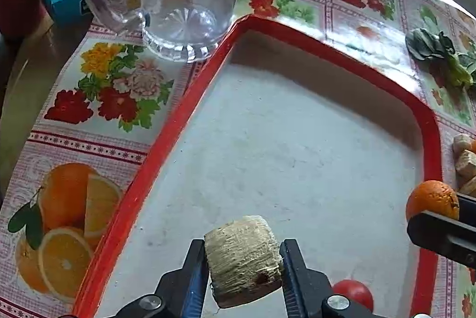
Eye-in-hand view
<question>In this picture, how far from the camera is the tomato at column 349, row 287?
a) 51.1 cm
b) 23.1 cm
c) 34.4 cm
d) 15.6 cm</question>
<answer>d</answer>
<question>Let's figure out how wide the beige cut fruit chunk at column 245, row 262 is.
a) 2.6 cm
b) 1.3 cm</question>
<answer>a</answer>
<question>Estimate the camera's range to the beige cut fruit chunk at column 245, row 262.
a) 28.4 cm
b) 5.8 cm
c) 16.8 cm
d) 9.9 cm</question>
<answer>d</answer>
